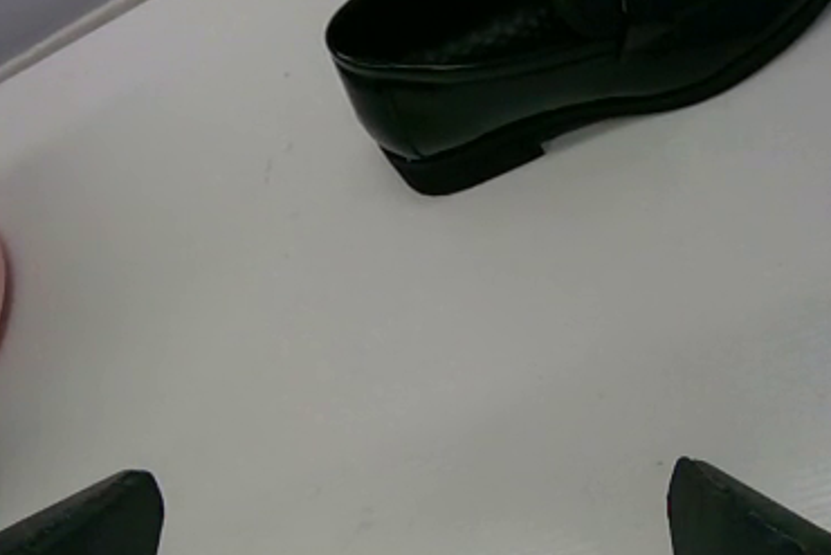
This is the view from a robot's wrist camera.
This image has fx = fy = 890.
(1) The back black loafer at (625,1) right of the gripper? True or false?
Solution: True
(2) How much reach is still needed along the approach axis to get level with the back black loafer at (625,1) in m? A rough figure will do.
Solution: 0.30
